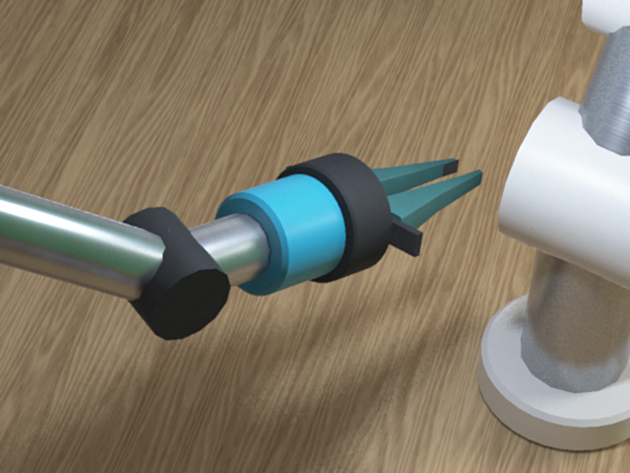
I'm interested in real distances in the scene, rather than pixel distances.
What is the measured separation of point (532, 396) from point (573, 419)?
3.5 centimetres

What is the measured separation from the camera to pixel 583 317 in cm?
155.6

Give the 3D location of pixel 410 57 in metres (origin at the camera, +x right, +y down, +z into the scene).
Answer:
(0.085, -0.158, 1.923)

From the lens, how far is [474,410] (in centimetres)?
164.3

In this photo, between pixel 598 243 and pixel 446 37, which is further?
pixel 446 37

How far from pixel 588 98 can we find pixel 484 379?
25.0 cm

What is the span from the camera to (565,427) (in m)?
1.60

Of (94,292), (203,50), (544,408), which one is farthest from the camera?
(203,50)

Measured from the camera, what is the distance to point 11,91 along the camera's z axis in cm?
186.5

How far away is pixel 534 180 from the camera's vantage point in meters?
1.49

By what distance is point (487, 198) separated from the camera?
1.80 meters

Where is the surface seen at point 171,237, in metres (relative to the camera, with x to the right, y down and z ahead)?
(-0.085, 0.001, 1.299)

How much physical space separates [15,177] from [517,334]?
0.44 metres

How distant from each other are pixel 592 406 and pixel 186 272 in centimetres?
44.1

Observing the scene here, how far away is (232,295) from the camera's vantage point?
5.619 ft

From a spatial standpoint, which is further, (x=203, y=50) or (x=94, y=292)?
(x=203, y=50)

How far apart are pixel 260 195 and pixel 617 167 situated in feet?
0.88

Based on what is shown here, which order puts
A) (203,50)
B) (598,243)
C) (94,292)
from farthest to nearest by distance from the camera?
1. (203,50)
2. (94,292)
3. (598,243)

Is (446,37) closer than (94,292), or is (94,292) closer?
(94,292)

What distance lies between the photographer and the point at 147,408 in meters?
1.63

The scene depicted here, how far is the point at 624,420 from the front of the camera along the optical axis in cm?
160.4

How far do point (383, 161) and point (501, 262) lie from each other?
5.76 inches

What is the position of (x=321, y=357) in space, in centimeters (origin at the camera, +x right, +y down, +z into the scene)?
(0.5, 9.3, 167.2)
